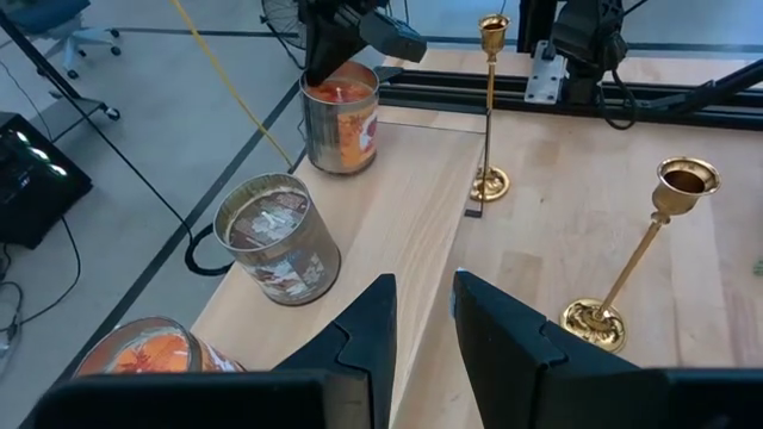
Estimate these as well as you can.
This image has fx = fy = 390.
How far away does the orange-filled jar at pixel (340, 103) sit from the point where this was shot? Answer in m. About 0.352 m
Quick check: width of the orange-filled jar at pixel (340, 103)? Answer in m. About 0.070 m
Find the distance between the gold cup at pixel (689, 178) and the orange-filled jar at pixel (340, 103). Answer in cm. About 27.2 cm
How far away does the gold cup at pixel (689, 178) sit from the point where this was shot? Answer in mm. About 246 mm
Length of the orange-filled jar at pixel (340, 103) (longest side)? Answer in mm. About 106 mm
